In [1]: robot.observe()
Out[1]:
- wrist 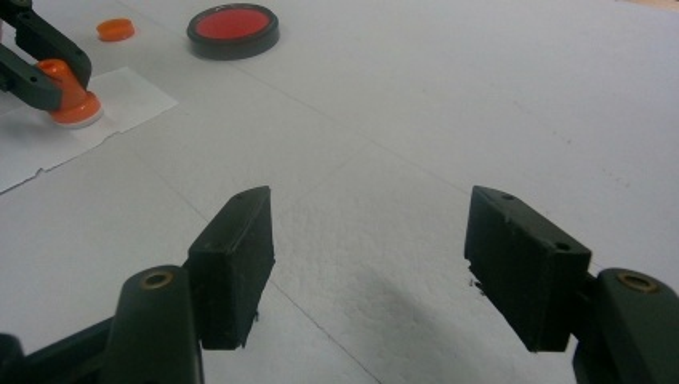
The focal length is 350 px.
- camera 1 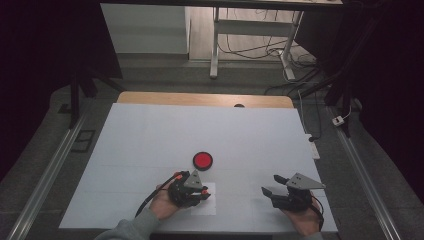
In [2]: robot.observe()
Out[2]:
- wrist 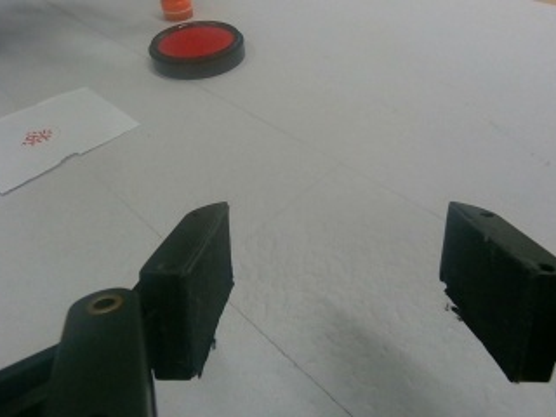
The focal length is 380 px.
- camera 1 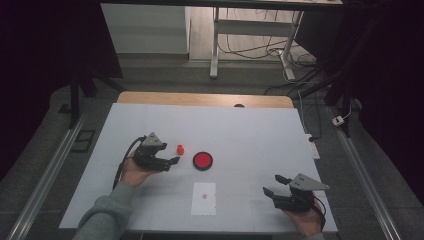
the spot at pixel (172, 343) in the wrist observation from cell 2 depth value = 0.072 meters.
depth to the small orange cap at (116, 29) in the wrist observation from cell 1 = 0.273 meters.
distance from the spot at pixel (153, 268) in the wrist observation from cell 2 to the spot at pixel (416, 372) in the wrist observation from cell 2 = 0.098 meters.
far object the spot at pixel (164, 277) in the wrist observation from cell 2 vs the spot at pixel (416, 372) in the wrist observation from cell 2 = The spot at pixel (416, 372) in the wrist observation from cell 2.
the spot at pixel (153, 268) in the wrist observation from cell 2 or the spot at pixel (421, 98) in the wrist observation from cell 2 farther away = The spot at pixel (421, 98) in the wrist observation from cell 2.
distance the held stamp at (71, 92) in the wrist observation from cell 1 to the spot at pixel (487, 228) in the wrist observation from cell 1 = 0.221 meters.
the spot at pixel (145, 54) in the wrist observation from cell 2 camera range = 0.297 meters.
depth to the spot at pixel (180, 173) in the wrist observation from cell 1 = 0.177 meters.
